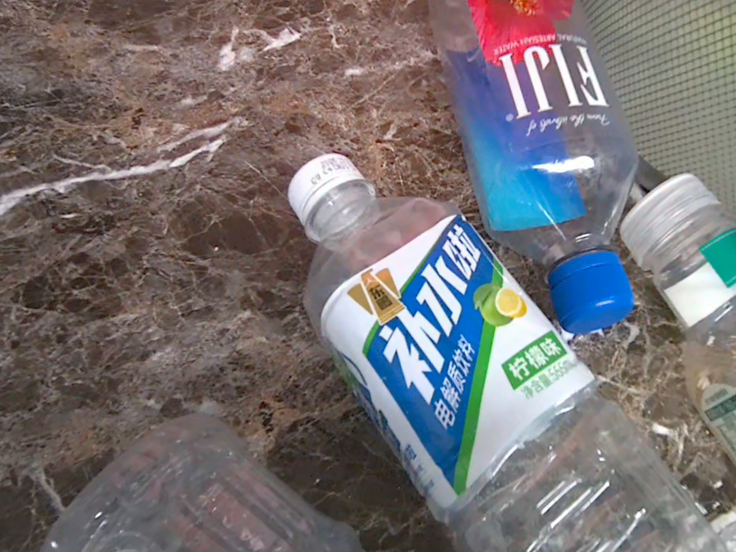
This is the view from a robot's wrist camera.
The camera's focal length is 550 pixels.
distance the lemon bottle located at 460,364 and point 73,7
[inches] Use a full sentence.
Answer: A string stretched from the lemon bottle located at 460,364 to point 73,7 would measure 11.0 inches.
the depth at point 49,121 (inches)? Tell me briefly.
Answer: Looking through the camera, point 49,121 is about 11.8 inches away.
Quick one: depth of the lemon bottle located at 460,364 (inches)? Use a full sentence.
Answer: The lemon bottle located at 460,364 sits 6.6 inches from the camera.
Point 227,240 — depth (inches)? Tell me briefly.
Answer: The depth of point 227,240 is 10.5 inches.
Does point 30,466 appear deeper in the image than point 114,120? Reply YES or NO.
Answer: NO.
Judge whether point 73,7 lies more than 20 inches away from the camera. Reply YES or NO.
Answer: NO.
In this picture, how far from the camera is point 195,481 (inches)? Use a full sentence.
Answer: From the look of it, point 195,481 is 6.7 inches from the camera.
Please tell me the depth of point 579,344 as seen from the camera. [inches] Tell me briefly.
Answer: The camera's distance to point 579,344 comes out to 9.1 inches.
